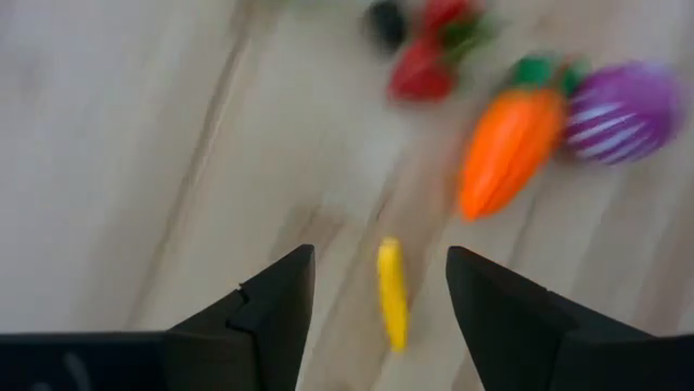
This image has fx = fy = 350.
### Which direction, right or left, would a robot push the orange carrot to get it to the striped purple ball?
right

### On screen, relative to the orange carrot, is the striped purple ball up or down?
up

